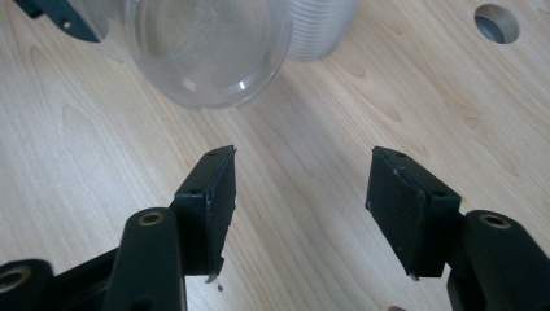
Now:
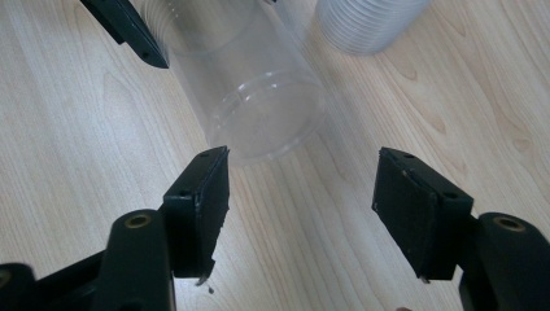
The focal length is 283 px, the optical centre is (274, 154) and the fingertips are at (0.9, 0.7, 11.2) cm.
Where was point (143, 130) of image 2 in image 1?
[106, 155]
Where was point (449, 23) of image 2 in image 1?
[385, 25]
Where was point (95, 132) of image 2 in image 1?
[56, 164]
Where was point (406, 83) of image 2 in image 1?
[356, 80]
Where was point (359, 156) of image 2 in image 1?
[323, 152]
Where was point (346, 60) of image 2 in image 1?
[297, 66]
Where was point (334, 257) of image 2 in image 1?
[314, 255]
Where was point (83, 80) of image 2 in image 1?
[42, 116]
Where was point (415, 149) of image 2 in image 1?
[376, 139]
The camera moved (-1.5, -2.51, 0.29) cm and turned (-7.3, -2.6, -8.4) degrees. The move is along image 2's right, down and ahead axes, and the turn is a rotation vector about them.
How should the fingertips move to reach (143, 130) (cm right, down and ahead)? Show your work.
Match in image 1: (106, 155)
Lens distortion: small
With the camera's turn undone = (106, 155) rotated by (7.3, 2.6, 8.4) degrees = (125, 96)
Disparity in y = 96 - 130 = -34 px
Pixels from centre = 96 - 154 = -58 px
Depth = (focal length × move down - pixels from centre × move ahead) / disparity = (283 × (-2.51) - (-58) × 0.29) / (-34) = (-710.33 - (-16.82)) / (-34) = -693.51 / (-34) = 20.4 cm
Right of the camera = (x - centre x) × depth / focal length = (143 - 274) × 20.4 / 283 = -9.4 cm
Down from the camera = (y - centre y) × depth / focal length = (130 - 154) × 20.4 / 283 = -1.7 cm
Offset = (right, down, depth) - fingertips = (-9.4, -1.7, 20.4) - (0.9, 0.7, 11.2) = (-10.3, -2.4, 9.2) cm
Between the fingers? no
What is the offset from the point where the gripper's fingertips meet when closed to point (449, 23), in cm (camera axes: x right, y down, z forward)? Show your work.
Match in image 1: (385, 25)
Lens distortion: small
With the camera's turn undone = (385, 25) rotated by (7.3, 2.6, 8.4) degrees = (430, -4)
Disparity in y = -4 - 23 = -27 px
Pixels from centre = -4 - 154 = -158 px
Depth = (focal length × move down - pixels from centre × move ahead) / disparity = (283 × (-2.51) - (-158) × 0.29) / (-27) = (-710.33 - (-45.82)) / (-27) = -664.51 / (-27) = 24.6 cm
Right of the camera ≈ 15.4 cm
Down from the camera ≈ -11.5 cm
Offset = (right, down, depth) - fingertips = (15.4, -11.5, 24.6) - (0.9, 0.7, 11.2) = (14.5, -12.2, 13.4) cm
Between the fingers? no
